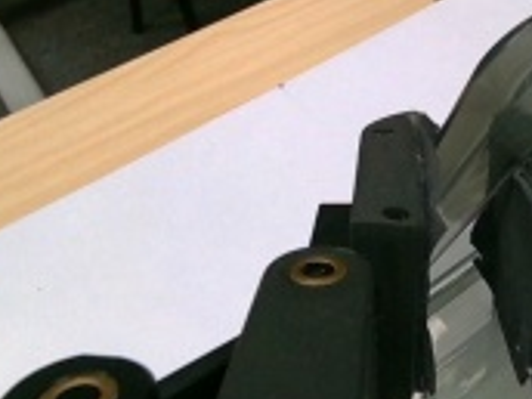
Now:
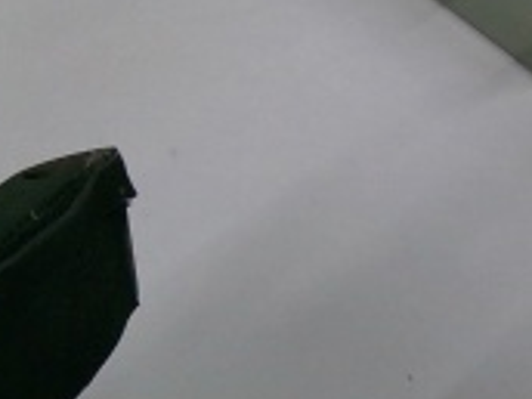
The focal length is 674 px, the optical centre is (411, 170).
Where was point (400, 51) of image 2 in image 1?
out of view
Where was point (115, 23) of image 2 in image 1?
out of view
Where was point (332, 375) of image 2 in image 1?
out of view
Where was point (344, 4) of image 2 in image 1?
out of view
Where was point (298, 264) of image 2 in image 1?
out of view
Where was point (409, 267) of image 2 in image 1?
out of view
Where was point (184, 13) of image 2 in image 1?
out of view
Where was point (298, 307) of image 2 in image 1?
out of view
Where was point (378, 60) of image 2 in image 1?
out of view
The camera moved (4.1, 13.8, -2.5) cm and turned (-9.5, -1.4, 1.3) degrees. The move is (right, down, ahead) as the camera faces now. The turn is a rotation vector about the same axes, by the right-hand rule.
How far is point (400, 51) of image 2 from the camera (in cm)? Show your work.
In image 1: out of view, so can't triangulate
Depth ≈ 20.3 cm
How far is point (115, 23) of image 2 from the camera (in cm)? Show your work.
In image 1: out of view, so can't triangulate
Depth ≈ 21.8 cm
